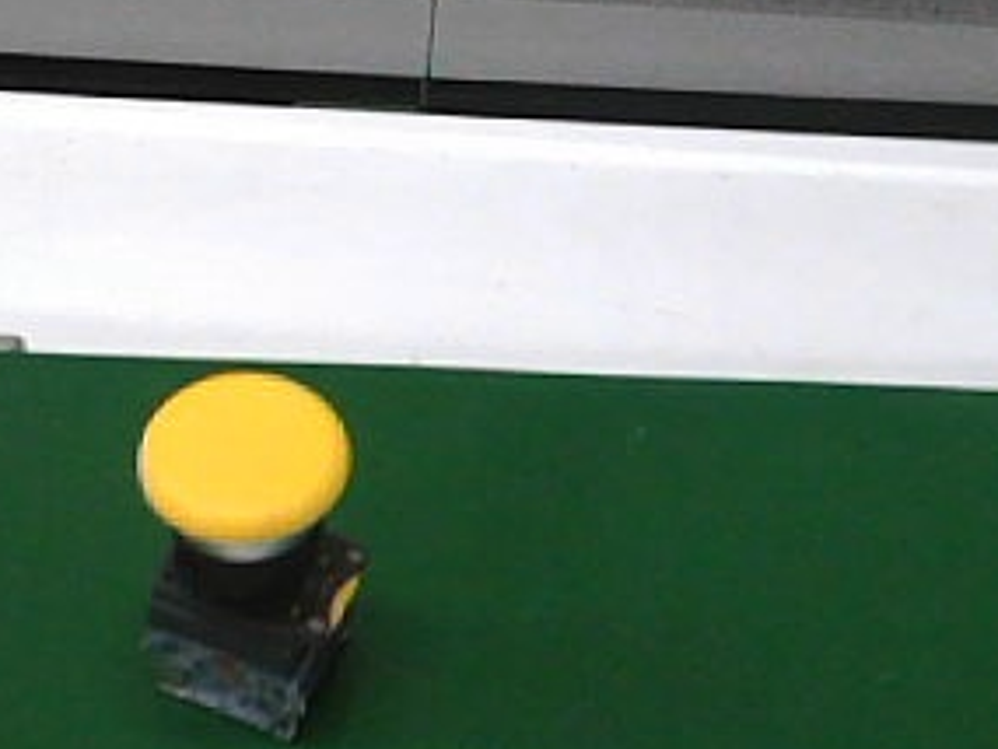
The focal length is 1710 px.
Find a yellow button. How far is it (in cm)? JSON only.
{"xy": [246, 453], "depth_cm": 30.4}
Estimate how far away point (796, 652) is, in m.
0.373
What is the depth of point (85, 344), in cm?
51.6
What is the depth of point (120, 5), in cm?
57.3
